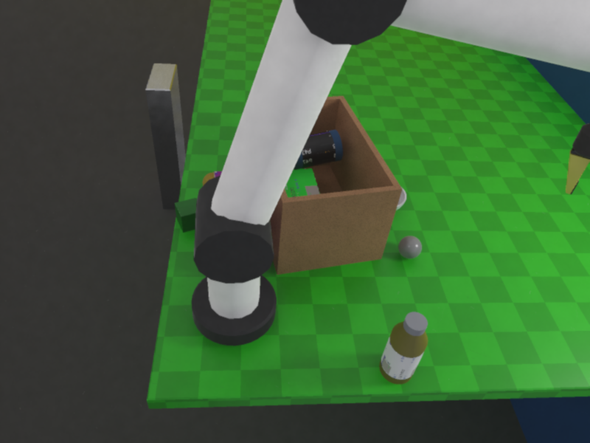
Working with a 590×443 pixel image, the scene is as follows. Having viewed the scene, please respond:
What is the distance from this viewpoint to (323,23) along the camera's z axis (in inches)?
16.62

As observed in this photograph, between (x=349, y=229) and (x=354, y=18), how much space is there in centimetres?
44.3

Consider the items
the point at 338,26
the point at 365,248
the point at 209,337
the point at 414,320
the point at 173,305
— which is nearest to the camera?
the point at 338,26

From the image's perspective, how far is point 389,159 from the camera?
1132 millimetres

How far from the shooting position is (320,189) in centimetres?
102.9

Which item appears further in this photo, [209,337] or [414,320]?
[209,337]

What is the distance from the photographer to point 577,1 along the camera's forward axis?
18.25 inches

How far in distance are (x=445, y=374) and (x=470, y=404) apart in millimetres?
1077

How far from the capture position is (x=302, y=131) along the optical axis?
1.720 feet

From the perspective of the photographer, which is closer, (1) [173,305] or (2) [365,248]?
(1) [173,305]

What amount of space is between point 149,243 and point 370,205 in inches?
59.23

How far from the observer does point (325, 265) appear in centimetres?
87.1

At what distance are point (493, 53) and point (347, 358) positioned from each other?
1309mm

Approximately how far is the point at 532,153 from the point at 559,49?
30.70 inches

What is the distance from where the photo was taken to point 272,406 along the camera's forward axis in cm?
160.6

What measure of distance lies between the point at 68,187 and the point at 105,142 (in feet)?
1.25

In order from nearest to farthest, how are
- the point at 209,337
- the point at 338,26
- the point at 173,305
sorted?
the point at 338,26, the point at 209,337, the point at 173,305

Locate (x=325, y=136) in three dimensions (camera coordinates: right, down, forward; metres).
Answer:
(0.059, -0.164, 0.935)

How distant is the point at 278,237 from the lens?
0.80 meters

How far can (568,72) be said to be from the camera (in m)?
1.40

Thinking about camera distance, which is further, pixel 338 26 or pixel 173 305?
pixel 173 305

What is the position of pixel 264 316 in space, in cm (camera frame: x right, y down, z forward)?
(-4.7, 14.7, 74.6)

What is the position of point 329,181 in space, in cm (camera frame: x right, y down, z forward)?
(7.5, -8.6, 105.0)
